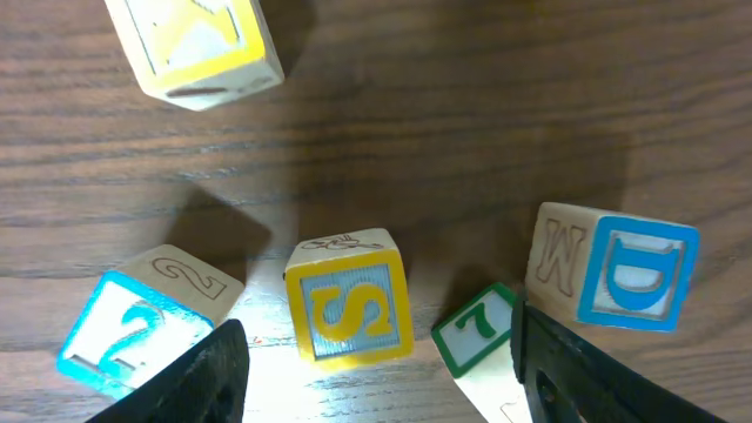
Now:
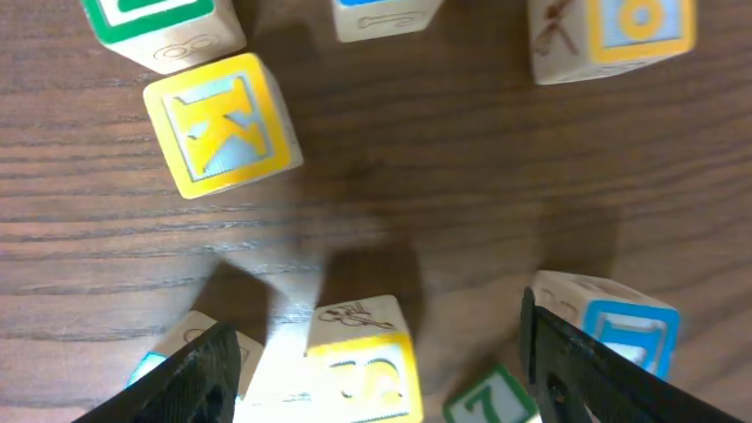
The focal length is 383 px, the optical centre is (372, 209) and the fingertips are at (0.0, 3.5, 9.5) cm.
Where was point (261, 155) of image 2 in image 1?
[231, 45]
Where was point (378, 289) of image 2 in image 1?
[368, 222]
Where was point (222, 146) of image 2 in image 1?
[187, 34]
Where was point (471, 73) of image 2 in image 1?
out of view
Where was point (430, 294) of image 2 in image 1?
[424, 227]
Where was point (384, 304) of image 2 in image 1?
[374, 234]
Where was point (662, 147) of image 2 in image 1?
[676, 67]
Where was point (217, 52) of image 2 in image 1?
out of view
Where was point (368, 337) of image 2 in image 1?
[353, 256]
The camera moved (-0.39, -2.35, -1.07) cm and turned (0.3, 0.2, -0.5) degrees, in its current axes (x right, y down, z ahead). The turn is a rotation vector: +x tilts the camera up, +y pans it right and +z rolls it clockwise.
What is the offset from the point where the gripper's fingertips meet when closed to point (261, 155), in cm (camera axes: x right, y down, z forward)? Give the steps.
Same point in image 1: (231, 45)
Lens distortion: small
With the camera's turn undone = (231, 45) rotated by (-0.3, -0.2, 0.5) degrees = (231, 46)
Shift in y = 46 − 155 = -109 px
Pixels from centre = 46 − 209 = -163 px
Depth = (focal length × move down − pixels from centre × move ahead) ÷ shift = (383 × (-2.35) − (-163) × (-1.07)) ÷ (-109) = (-900.05 − 174.41) ÷ (-109) = -1074.46 ÷ (-109) = 9.9 cm
Right of the camera = (x − centre x) × depth ÷ focal length = (261 − 372) × 9.9 ÷ 383 = -2.9 cm
Down from the camera = (y − centre y) × depth ÷ focal length = (155 − 209) × 9.9 ÷ 383 = -1.4 cm
Offset = (right, down, depth) − fingertips = (-2.9, -1.4, 9.9) − (0.0, 3.5, 9.5) = (-2.9, -4.9, 0.4) cm
Between the fingers? no
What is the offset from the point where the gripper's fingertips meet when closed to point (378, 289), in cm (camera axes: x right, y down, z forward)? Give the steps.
Same point in image 1: (368, 222)
Lens distortion: small
With the camera's turn undone = (368, 222) rotated by (-0.3, -0.2, 0.5) degrees = (367, 224)
Shift in y = 224 − 289 = -65 px
Pixels from centre = 224 − 209 = 15 px
Depth = (focal length × move down − pixels from centre × move ahead) ÷ shift = (383 × (-2.35) − 15 × (-1.07)) ÷ (-65) = (-900.05 − (-16.05)) ÷ (-65) = -884 ÷ (-65) = 13.6 cm
Right of the camera = (x − centre x) × depth ÷ focal length = (378 − 372) × 13.6 ÷ 383 = 0.2 cm
Down from the camera = (y − centre y) × depth ÷ focal length = (289 − 209) × 13.6 ÷ 383 = 2.8 cm
Offset = (right, down, depth) − fingertips = (0.2, 2.8, 13.6) − (0.0, 3.5, 9.5) = (0.2, -0.7, 4.1) cm
Between the fingers? no
